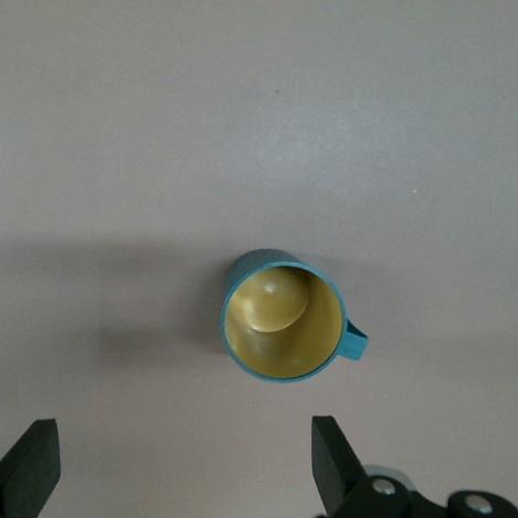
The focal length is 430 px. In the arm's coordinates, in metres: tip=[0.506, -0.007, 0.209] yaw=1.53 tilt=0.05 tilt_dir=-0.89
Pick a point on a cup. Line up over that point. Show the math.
Cup: pixel (284, 317)
Spot straight below the gripper: (208, 300)
Offset right in the picture ≈ 0.065 m
Offset up in the picture ≈ -0.014 m
Picture right, in the arm's axes = (cos(yaw), sin(yaw)) = (cos(1.53), sin(1.53)) = (0.041, 0.999)
Picture up, in the arm's axes = (-sin(yaw), cos(yaw)) = (-0.999, 0.041)
Move = offset right * picture right + offset up * picture up = 0.065 * (0.041, 0.999) + (-0.014) * (-0.999, 0.041) = (0.017, 0.064) m
Target = tip + move = (0.506, -0.007) + (0.017, 0.064) = (0.523, 0.057) m
Length of the move = sqrt(0.017^2 + 0.064^2) = 0.066 m
Lined up to begin with (within 0.02 m)? 0.066 >= 0.02, so no
